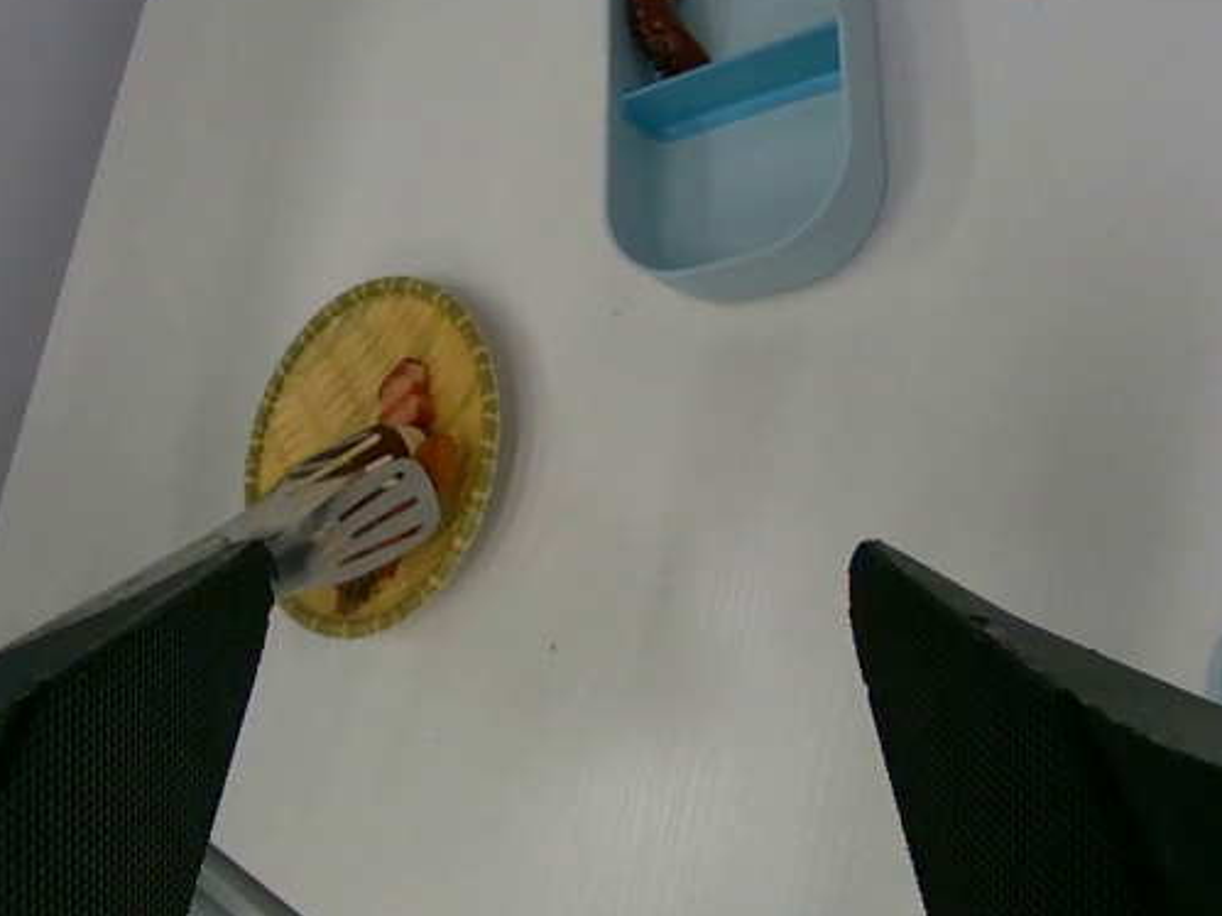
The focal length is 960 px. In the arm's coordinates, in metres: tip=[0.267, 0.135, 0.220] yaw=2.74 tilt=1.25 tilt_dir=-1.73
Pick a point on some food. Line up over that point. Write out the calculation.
Food: at (662, 35)
Where the gripper would land: (941, 640)
Offset right in the picture ≈ -0.079 m
Offset up in the picture ≈ 0.249 m
Picture right, in the arm's axes = (cos(yaw), sin(yaw)) = (cos(2.74), sin(2.74)) = (-0.920, 0.391)
Picture up, in the arm's axes = (-sin(yaw), cos(yaw)) = (-0.391, -0.920)
Move = offset right × picture right + offset up × picture up = -0.079 × (-0.920, 0.391) + 0.249 × (-0.391, -0.920) = (-0.025, -0.260) m
New position = tip + move = (0.267, 0.135) + (-0.025, -0.260) = (0.242, -0.125) m
Length of the move = √((-0.025)² + (-0.260)²) = 0.261 m
Lined up before the move (within 0.02 m)? 0.261 ≥ 0.02, so no
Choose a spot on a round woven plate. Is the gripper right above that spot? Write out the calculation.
Round woven plate: at (319, 400)
Where the gripper would land: (941, 640)
Offset right in the picture ≈ -0.306 m
Offset up in the picture ≈ 0.137 m
Picture right, in the arm's axes = (cos(yaw), sin(yaw)) = (cos(2.74), sin(2.74)) = (-0.920, 0.391)
Picture up, in the arm's axes = (-sin(yaw), cos(yaw)) = (-0.391, -0.920)
Move = offset right × picture right + offset up × picture up = -0.306 × (-0.920, 0.391) + 0.137 × (-0.391, -0.920) = (0.228, -0.246) m
New position = tip + move = (0.267, 0.135) + (0.228, -0.246) = (0.495, -0.111) m
Length of the move = √(0.228² + (-0.246)²) = 0.335 m
Lined up (within 0.02 m)? 0.335 ≥ 0.02, so no
